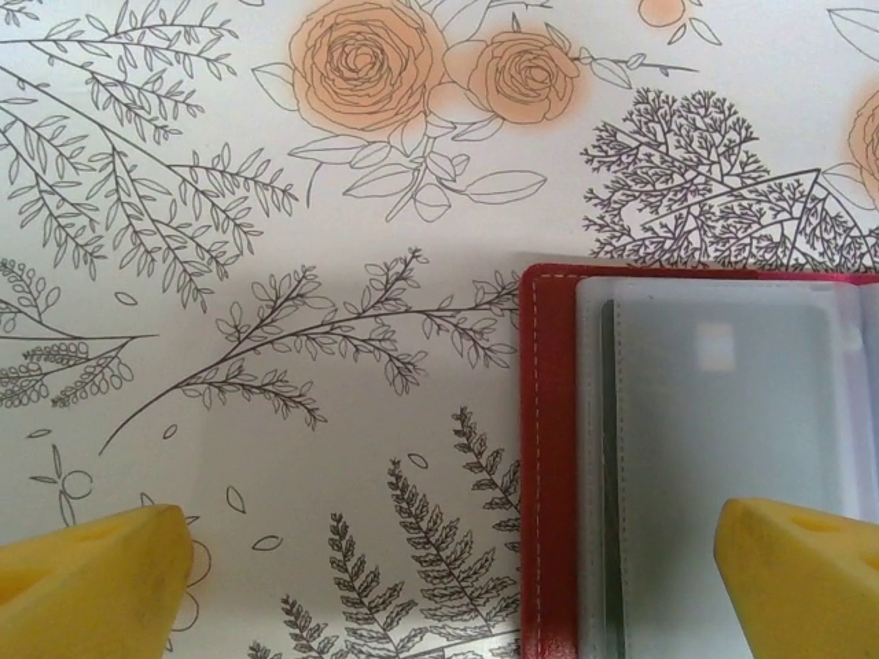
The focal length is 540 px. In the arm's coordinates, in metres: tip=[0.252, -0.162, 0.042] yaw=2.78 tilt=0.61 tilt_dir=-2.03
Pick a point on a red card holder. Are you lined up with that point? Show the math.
Red card holder: at (547, 295)
Spot straight below the gripper: (445, 499)
Error right in the image ≈ 0.025 m
Error up in the image ≈ 0.047 m
Image right, in the arm's axes = (cos(yaw), sin(yaw)) = (cos(2.78), sin(2.78)) = (-0.935, 0.354)
Image up, in the arm's axes = (-sin(yaw), cos(yaw)) = (-0.354, -0.935)
Move = error right · image right + error up · image up = 0.025 · (-0.935, 0.354) + 0.047 · (-0.354, -0.935) = (-0.040, -0.035) m
Target = tip + move = (0.252, -0.162) + (-0.040, -0.035) = (0.212, -0.197) m
Distance to move = √((-0.040)² + (-0.035)²) = 0.053 m
Lined up (within 0.02 m)? 0.053 ≥ 0.02, so no
